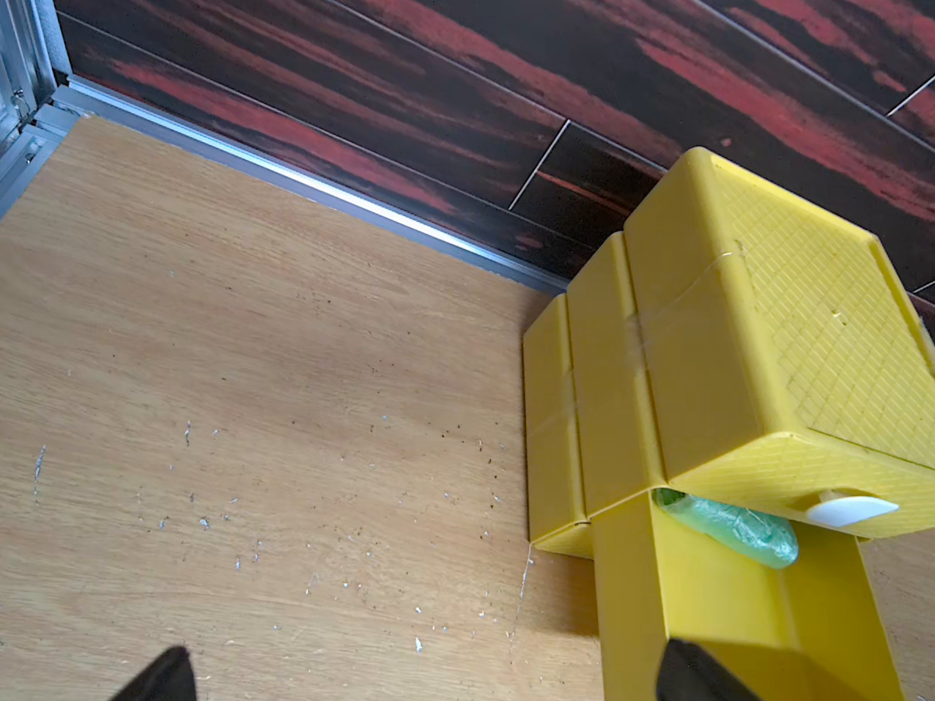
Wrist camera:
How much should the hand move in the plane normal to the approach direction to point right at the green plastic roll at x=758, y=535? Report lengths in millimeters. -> right: 229 millimeters; down: 147 millimeters
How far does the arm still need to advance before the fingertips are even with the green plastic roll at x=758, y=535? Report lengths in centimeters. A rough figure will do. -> 20 centimeters
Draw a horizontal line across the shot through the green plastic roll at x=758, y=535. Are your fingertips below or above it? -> below
